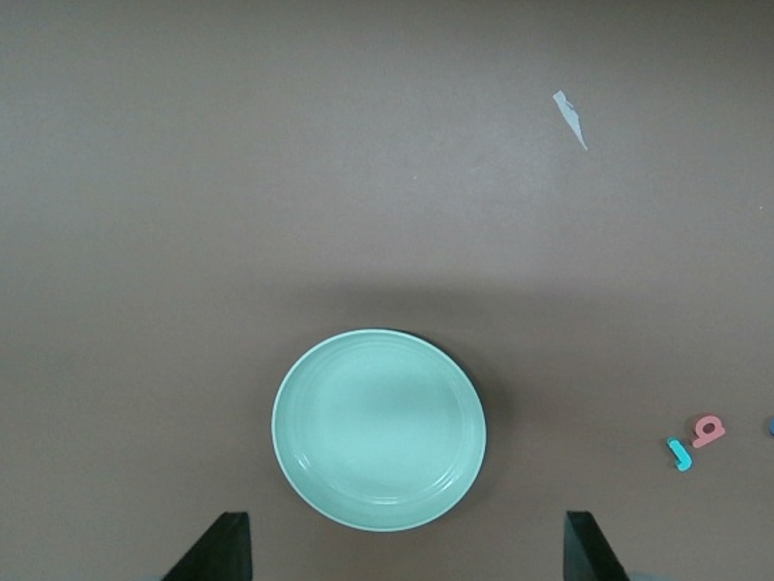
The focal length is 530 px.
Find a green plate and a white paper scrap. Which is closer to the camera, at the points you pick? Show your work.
Green plate: pixel (378, 426), depth ~ 50.9 cm
White paper scrap: pixel (567, 110), depth ~ 45.5 cm
Comparison: 45.5 < 50.9
Closer to the camera: white paper scrap
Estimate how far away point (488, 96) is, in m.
0.456
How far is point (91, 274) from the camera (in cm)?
50.0
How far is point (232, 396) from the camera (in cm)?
51.5
